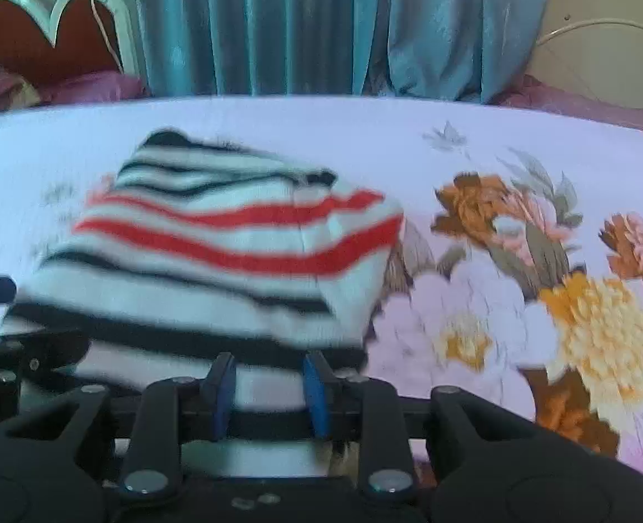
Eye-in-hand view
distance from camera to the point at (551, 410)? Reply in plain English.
The distance from the camera to the point at (551, 410) is 200 mm.
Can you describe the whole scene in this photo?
A folded, striped knit garment lies on a pale surface covered with a floral print. Dark gripper jaws with blue inner tips reach in from the bottom of the view. Shiny blue curtains hang in the background.
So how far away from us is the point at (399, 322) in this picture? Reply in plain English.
In this image, the depth of the point at (399, 322) is roughly 250 mm.
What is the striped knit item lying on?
It is lying on a pale fabric printed with large flowers.
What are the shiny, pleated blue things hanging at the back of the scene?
They look like curtains.
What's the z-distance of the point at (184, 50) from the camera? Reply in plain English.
The point at (184, 50) is at a depth of 1375 mm.
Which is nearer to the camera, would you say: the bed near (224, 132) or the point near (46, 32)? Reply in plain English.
Looking at the bed near (224, 132) and the point near (46, 32), what sits nearer the lens is the bed.
